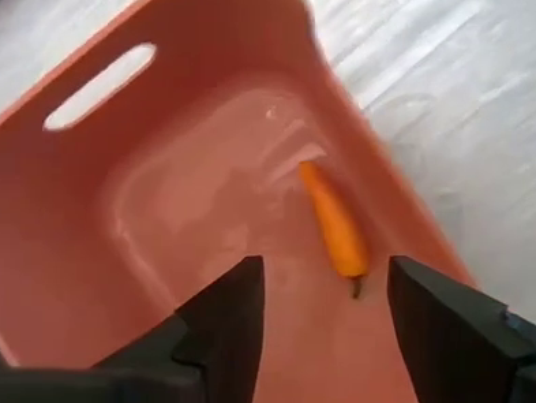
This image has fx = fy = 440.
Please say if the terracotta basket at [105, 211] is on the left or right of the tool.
Left
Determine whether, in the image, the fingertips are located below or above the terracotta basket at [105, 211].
Below
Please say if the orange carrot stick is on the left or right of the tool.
Right
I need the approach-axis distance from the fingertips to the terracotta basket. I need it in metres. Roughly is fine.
0.10 m
